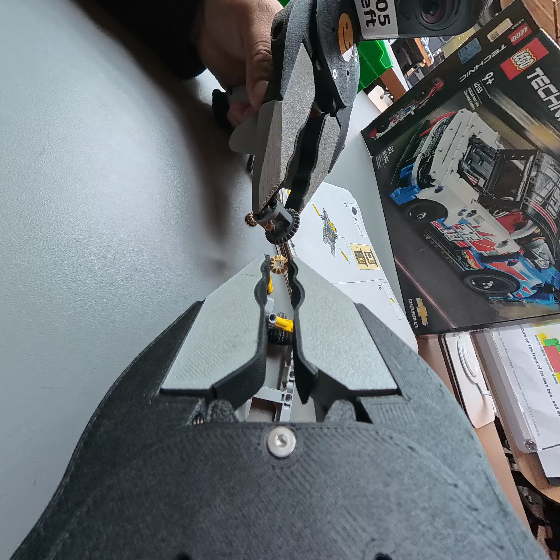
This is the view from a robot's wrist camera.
nearest pick (the point at (352, 187), the point at (122, 387)): point at (122, 387)
distance from the point at (196, 554) to the point at (120, 305) (cm): 12.6
nearest pick (the point at (502, 177), the point at (428, 45)): point at (502, 177)
true distance the point at (352, 187) to the point at (428, 45) (cm): 356.8
the point at (120, 305) camera distance (cm): 13.2
